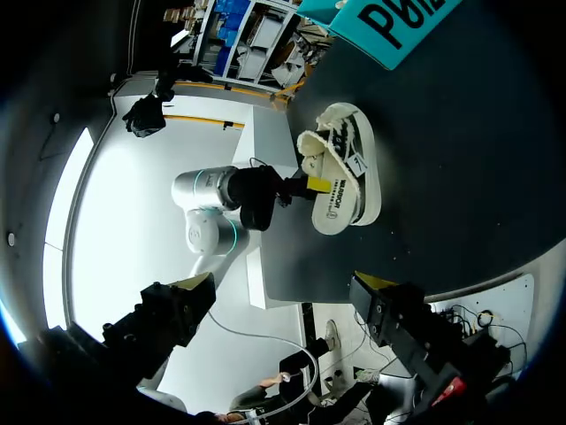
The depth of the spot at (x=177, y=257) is 138.2 centimeters.
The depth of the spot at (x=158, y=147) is 155.3 centimeters.
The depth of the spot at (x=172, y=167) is 157.7 centimeters.
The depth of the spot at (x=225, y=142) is 188.8 centimeters.
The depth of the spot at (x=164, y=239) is 137.2 centimeters.
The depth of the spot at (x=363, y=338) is 104.5 centimeters.
